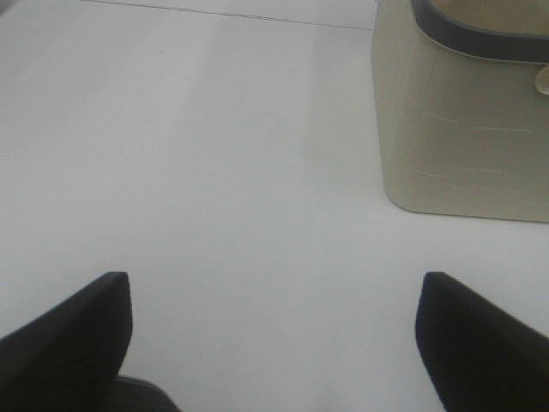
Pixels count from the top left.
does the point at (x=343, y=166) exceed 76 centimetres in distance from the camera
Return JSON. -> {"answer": false}
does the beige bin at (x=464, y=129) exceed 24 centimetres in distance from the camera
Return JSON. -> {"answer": true}
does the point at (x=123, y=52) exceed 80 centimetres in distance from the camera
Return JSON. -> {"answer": false}
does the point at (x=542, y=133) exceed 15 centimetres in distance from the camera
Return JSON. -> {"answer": true}
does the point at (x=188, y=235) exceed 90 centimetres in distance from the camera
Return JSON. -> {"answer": false}
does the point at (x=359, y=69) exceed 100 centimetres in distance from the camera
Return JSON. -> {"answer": false}
